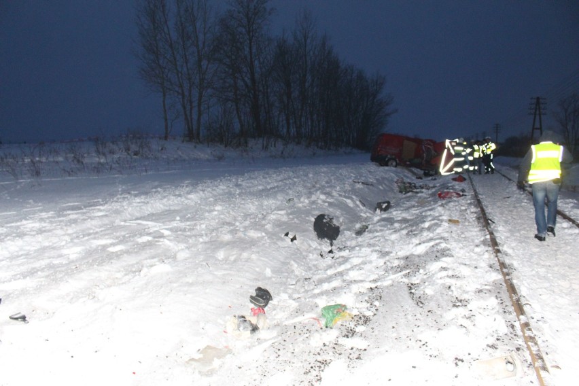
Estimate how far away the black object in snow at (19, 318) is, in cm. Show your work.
Endpoints: (8, 317), (27, 320)
Actual size ≈ 19.8 cm
Size in pixels = sqrt((27 - 8)^2 + (320 - 317)^2) = 19 px
Focal length ≈ 370 px
Distance from the camera = focal length * actual size / size in pixels = 370 * 19.8 / 19 = 385.6 cm
